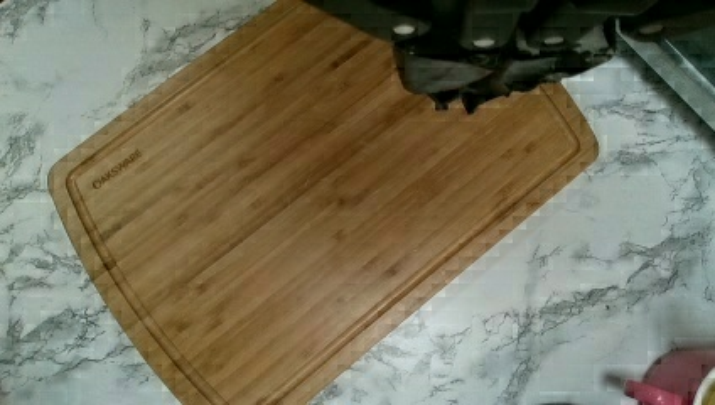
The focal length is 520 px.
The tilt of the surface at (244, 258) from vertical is 88 degrees.
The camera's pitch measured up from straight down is 11 degrees.
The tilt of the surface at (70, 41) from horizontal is 0 degrees.
